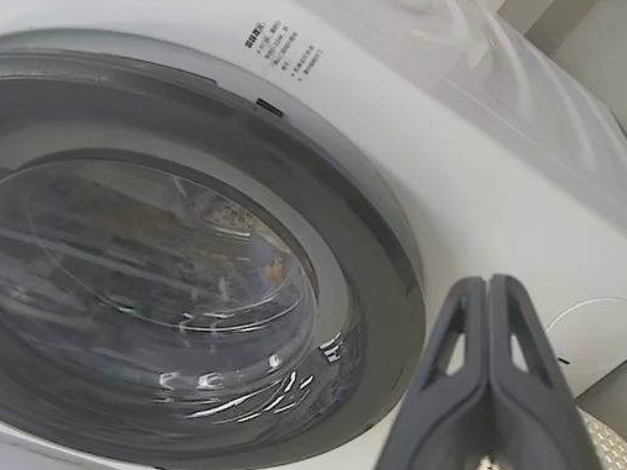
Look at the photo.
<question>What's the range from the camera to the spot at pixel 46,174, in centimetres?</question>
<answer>I'd estimate 49.1 centimetres.</answer>
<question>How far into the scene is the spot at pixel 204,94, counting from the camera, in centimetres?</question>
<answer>I'd say 38.4 centimetres.</answer>
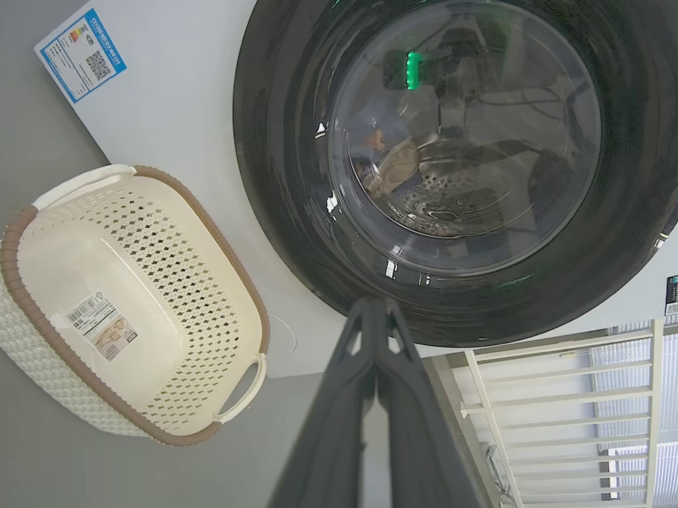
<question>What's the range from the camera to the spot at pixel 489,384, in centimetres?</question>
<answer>I'd estimate 145.6 centimetres.</answer>
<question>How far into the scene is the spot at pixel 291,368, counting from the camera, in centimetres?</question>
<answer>I'd say 59.7 centimetres.</answer>
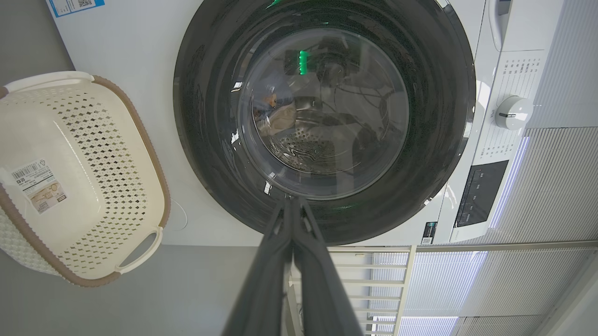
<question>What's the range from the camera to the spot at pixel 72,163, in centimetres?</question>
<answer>I'd estimate 37.9 centimetres.</answer>
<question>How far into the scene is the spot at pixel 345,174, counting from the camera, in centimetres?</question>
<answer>I'd say 40.9 centimetres.</answer>
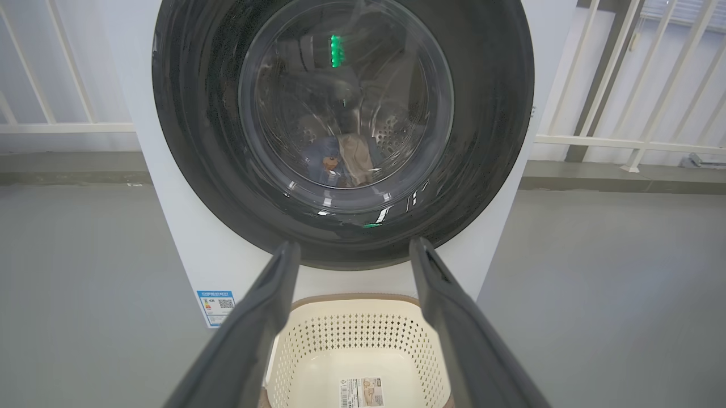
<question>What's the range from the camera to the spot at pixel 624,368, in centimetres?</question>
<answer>I'd estimate 50.8 centimetres.</answer>
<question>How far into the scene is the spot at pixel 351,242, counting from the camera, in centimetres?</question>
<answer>I'd say 42.2 centimetres.</answer>
